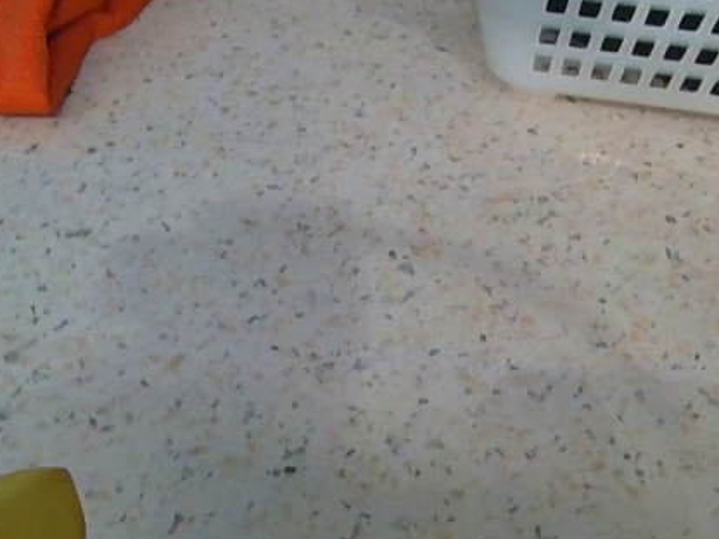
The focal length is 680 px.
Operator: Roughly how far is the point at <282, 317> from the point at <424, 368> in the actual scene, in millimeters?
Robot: 43 millimeters
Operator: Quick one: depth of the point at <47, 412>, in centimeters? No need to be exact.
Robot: 18 centimeters
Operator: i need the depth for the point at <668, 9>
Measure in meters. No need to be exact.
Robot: 0.20 meters
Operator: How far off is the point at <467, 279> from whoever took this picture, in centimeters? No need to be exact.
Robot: 20 centimeters
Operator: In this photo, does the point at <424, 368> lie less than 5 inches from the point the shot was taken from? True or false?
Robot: False
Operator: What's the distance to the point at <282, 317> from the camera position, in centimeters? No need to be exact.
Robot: 19 centimeters
